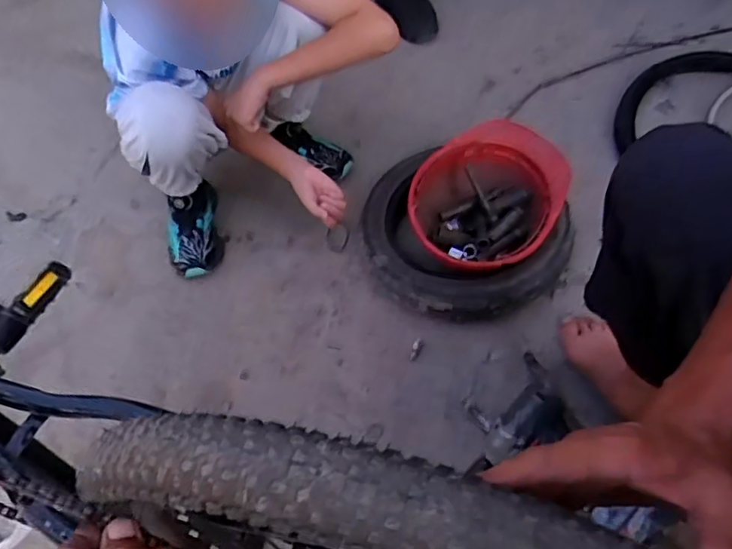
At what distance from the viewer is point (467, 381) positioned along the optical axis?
90.9 cm

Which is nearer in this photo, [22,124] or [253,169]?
[253,169]

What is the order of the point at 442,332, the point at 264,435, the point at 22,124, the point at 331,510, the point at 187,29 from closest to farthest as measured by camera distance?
the point at 331,510, the point at 264,435, the point at 187,29, the point at 442,332, the point at 22,124

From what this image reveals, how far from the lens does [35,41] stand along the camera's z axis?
153.2cm

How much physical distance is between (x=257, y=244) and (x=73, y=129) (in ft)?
1.940

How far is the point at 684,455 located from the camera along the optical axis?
0.958 feet

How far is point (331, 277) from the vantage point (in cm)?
106.4

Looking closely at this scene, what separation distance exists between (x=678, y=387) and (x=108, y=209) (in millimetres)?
1173

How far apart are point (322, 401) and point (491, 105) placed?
79.1cm

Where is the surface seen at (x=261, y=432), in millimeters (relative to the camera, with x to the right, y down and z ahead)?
(-47, 72, 274)

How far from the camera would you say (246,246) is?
3.671ft

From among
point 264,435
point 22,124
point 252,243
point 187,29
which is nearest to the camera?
point 264,435

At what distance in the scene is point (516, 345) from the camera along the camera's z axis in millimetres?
945

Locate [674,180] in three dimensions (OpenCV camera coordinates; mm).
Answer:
(251, -76, 472)

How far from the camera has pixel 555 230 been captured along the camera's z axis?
0.942 meters

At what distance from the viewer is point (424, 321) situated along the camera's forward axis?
972mm

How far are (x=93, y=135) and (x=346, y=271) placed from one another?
0.692 meters

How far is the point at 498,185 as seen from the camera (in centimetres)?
98.9

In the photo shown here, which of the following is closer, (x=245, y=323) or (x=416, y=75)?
(x=245, y=323)

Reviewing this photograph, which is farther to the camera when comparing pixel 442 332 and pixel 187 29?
pixel 442 332

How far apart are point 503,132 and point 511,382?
0.411 m

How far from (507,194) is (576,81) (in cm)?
46.4

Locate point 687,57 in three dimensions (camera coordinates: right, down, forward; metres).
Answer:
(0.689, -0.464, 1.238)
